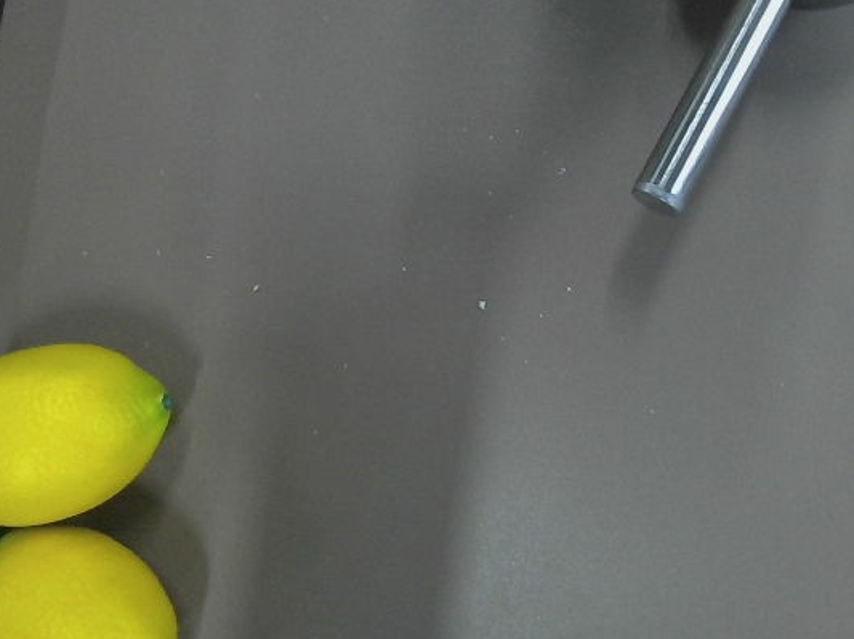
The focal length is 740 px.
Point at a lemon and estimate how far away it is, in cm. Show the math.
Location: (79, 417)
Opposite edges: (80, 345), (80, 513)
Span in the image = 513 − 345 = 168 px
Physical span ≈ 6.3 cm
Distance from the camera = focal length × physical span / span in the image = 740 × 6.3 / 168 = 27.8 cm
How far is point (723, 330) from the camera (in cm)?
30.9
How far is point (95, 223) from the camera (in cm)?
32.3
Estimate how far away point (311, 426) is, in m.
0.317
